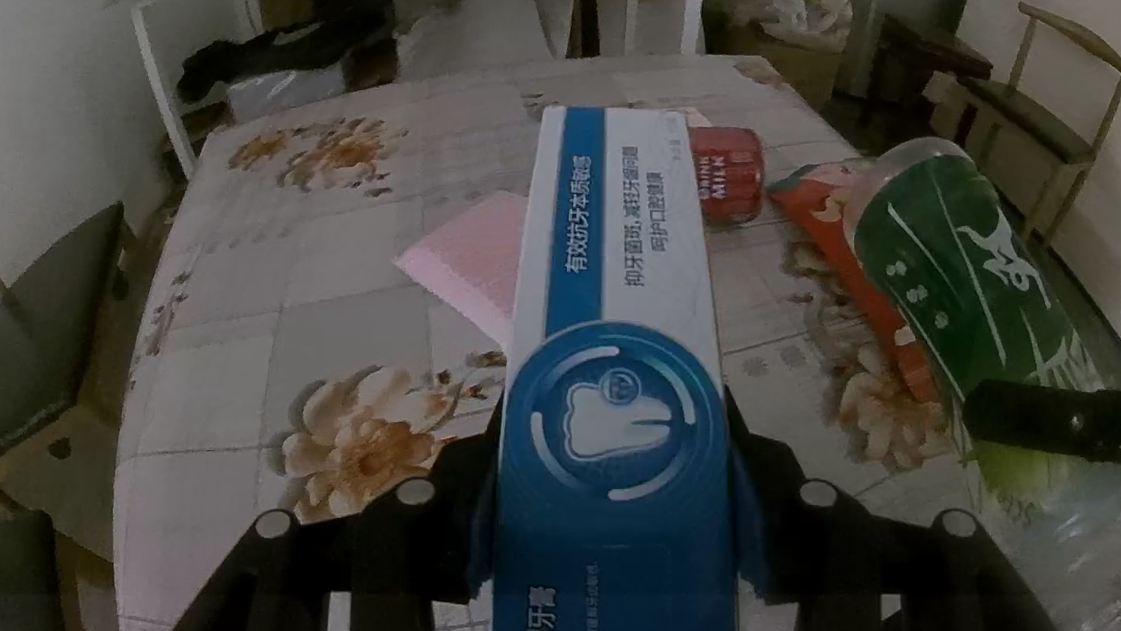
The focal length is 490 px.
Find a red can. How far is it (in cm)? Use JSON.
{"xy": [725, 154], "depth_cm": 28.9}
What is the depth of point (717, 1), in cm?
155.1
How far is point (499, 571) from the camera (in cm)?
8.4
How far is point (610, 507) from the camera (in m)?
0.096
